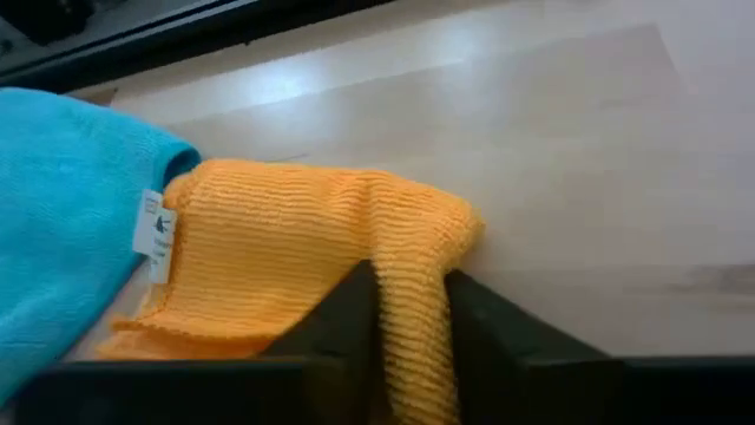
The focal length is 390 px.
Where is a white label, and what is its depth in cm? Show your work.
Position in the image: (150, 202)
Opposite edges: (140, 252), (153, 192)
Size in pixels = sqrt((153 - 140)^2 + (252 - 192)^2) = 61 px
Physical size: about 2.0 cm
Distance = focal length * physical size / size in pixels = 390 * 2.0 / 61 = 12.8 cm
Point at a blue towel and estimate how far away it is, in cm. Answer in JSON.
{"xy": [85, 155], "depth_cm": 17.4}
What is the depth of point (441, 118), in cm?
13.4
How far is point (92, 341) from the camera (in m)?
0.139
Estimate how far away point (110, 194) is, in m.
0.159
